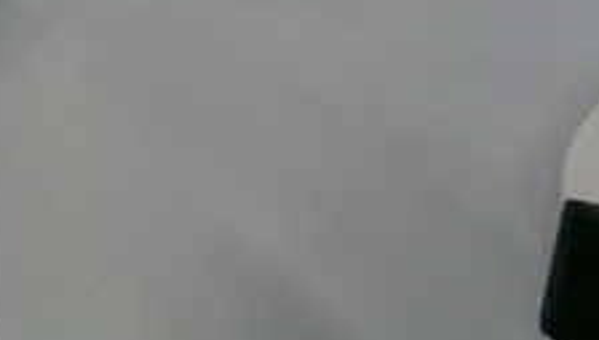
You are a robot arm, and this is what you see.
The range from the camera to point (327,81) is 260 mm.
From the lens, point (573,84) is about 237 mm away.
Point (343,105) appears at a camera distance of 251 mm.
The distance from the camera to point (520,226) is 210 mm.
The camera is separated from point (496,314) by 195 mm.
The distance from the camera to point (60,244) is 237 mm.
